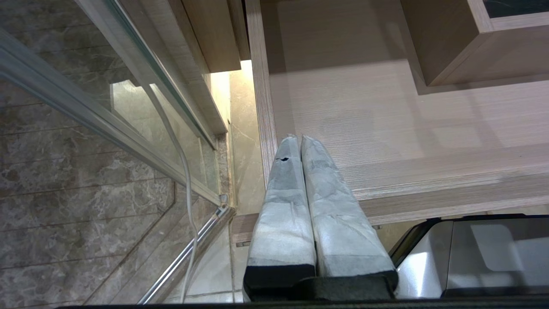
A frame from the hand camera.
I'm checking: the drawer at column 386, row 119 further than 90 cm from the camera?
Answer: no
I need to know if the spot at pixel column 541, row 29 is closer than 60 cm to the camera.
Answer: yes
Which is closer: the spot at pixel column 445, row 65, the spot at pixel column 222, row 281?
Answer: the spot at pixel column 445, row 65
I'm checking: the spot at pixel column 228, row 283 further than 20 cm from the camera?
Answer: yes
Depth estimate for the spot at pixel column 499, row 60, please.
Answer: 34.1 cm
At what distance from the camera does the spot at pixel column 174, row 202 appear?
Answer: 55.0 cm
